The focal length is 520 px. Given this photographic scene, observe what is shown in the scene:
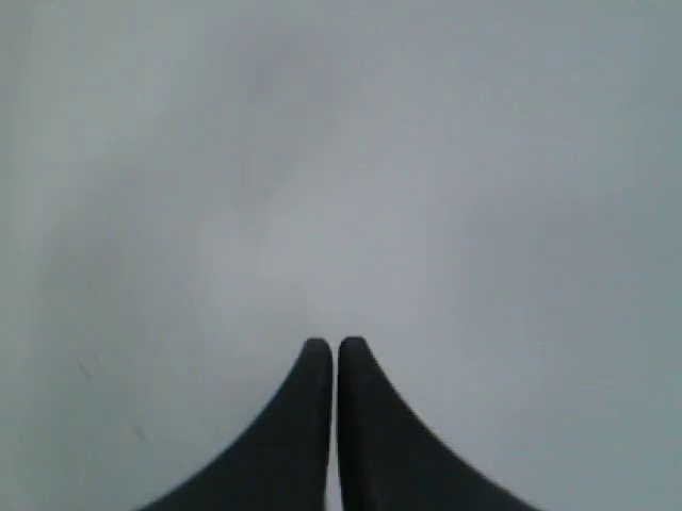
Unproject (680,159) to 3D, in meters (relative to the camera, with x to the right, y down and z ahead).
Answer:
(0.174, -0.039, 0.271)

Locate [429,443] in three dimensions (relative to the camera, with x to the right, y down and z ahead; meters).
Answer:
(0.013, 0.030, 0.076)

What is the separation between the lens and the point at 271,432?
0.254 ft

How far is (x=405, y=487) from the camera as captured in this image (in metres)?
0.064

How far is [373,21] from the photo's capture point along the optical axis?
0.269 meters

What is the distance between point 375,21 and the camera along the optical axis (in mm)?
269

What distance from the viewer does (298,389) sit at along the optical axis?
9.1 centimetres

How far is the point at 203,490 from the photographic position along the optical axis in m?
0.063

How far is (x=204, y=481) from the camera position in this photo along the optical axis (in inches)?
2.55

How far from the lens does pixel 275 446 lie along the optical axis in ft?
0.242

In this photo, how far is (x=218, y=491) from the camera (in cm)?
6.2

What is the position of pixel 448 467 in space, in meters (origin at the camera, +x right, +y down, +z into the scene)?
(0.014, 0.031, 0.070)
